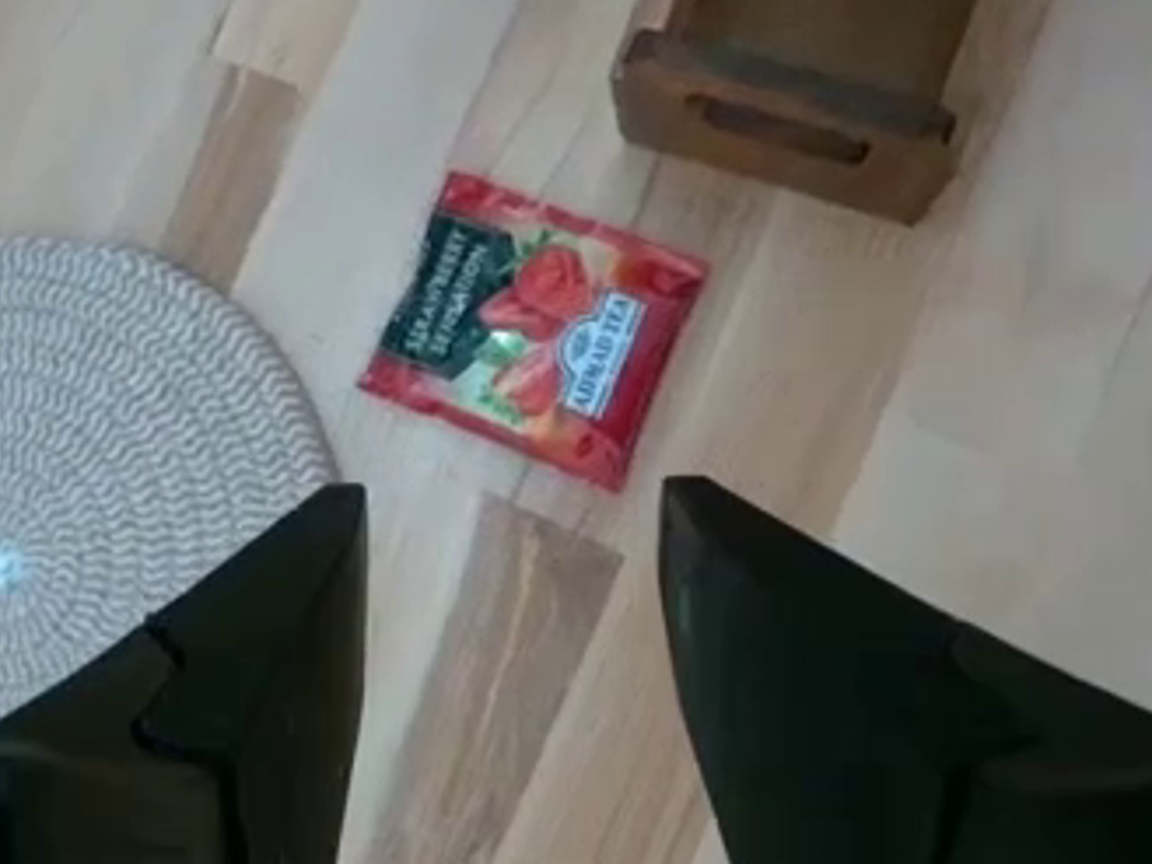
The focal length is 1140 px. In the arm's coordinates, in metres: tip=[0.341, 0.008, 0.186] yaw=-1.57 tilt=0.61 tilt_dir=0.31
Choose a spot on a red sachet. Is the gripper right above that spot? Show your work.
Red sachet: pixel (530, 334)
Where the gripper would land: (615, 579)
Gap right in the image ≈ -0.019 m
Gap up in the image ≈ 0.064 m
Image right, in the arm's axes = (cos(yaw), sin(yaw)) = (cos(-1.57), sin(-1.57)) = (0.001, -1.000)
Image up, in the arm's axes = (-sin(yaw), cos(yaw)) = (1.000, 0.001)
Move = gap right · image right + gap up · image up = -0.019 · (0.001, -1.000) + 0.064 · (1.000, 0.001) = (0.064, 0.019) m
New position = tip + move = (0.341, 0.008) + (0.064, 0.019) = (0.405, 0.027) m
Length of the move = √(0.064² + 0.019²) = 0.067 m
Lined up (within 0.02 m)? 0.067 ≥ 0.02, so no
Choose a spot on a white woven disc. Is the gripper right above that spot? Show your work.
White woven disc: pixel (40, 435)
Where the gripper would land: (615, 579)
Gap right in the image ≈ -0.161 m
Gap up in the image ≈ 0.042 m
Image right, in the arm's axes = (cos(yaw), sin(yaw)) = (cos(-1.57), sin(-1.57)) = (0.001, -1.000)
Image up, in the arm's axes = (-sin(yaw), cos(yaw)) = (1.000, 0.001)
Move = gap right · image right + gap up · image up = -0.161 · (0.001, -1.000) + 0.042 · (1.000, 0.001) = (0.042, 0.161) m
New position = tip + move = (0.341, 0.008) + (0.042, 0.161) = (0.383, 0.169) m
Length of the move = √(0.042² + 0.161²) = 0.166 m
Lined up (within 0.02 m)? 0.166 ≥ 0.02, so no
